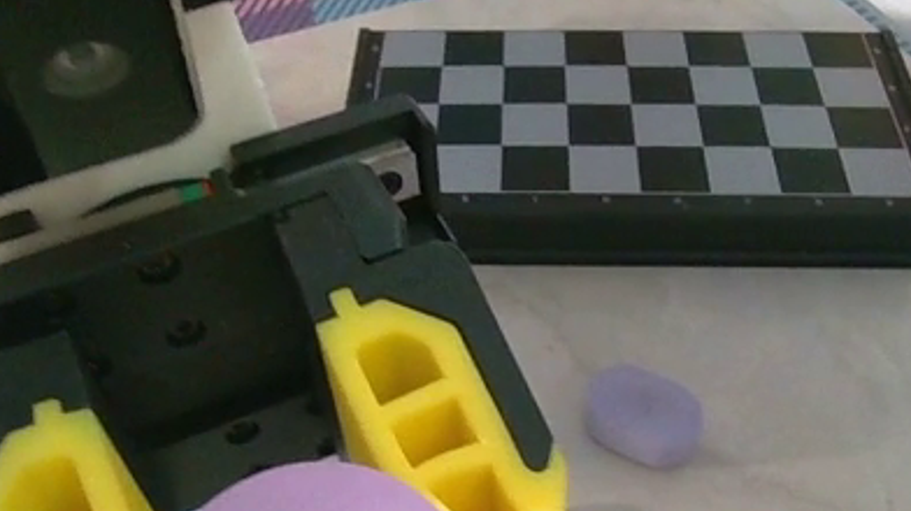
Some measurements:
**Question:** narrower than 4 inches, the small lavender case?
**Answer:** Yes.

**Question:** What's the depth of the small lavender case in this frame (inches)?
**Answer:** About 17.4 inches.

